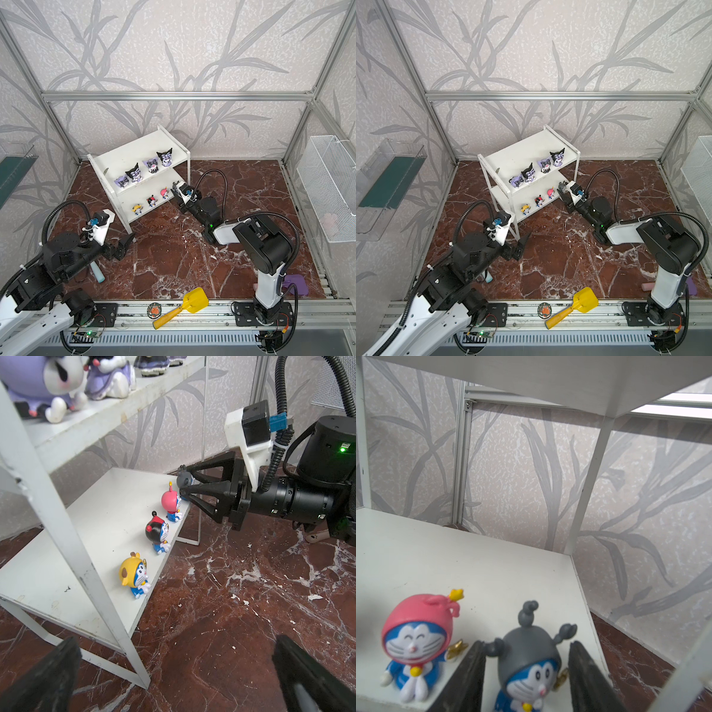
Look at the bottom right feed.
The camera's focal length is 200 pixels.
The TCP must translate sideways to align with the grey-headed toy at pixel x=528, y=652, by 0.1 inches right.
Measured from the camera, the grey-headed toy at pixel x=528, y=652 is 3.3 inches away.
